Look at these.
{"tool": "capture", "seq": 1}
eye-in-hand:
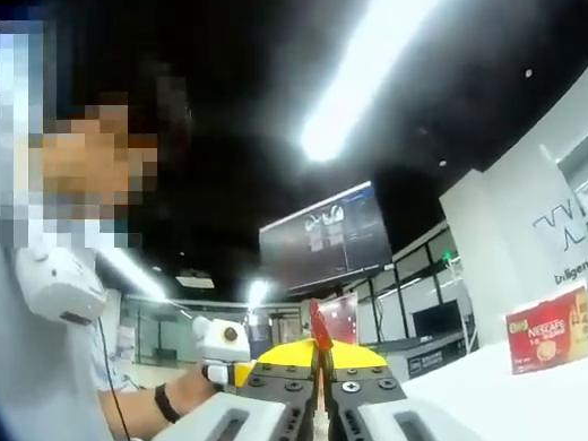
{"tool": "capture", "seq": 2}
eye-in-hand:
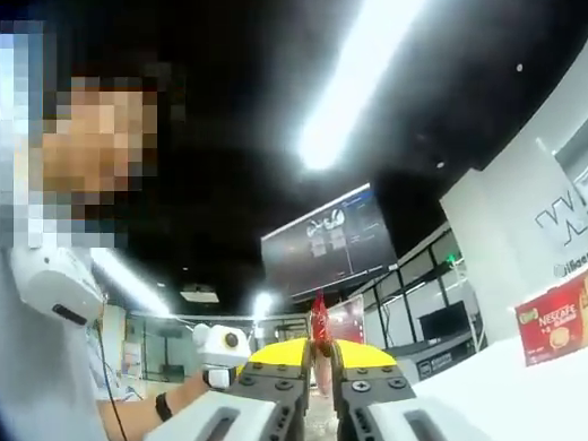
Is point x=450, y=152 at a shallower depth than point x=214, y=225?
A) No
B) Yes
B
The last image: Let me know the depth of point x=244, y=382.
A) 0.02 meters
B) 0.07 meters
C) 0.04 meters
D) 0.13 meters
B
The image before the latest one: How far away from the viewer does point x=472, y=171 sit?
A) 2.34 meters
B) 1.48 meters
A
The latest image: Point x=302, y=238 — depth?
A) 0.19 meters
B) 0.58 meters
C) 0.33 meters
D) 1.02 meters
D
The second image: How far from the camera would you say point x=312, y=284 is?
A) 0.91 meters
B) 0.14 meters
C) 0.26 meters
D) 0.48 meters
A
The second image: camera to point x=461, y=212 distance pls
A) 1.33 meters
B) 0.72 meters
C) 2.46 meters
C
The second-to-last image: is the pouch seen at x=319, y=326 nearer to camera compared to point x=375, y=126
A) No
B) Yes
B
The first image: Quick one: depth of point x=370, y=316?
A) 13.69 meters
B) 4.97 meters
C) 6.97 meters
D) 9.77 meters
B
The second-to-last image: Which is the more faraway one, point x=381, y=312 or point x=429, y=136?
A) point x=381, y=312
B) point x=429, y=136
A
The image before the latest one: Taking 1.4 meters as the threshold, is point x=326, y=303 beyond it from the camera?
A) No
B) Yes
A
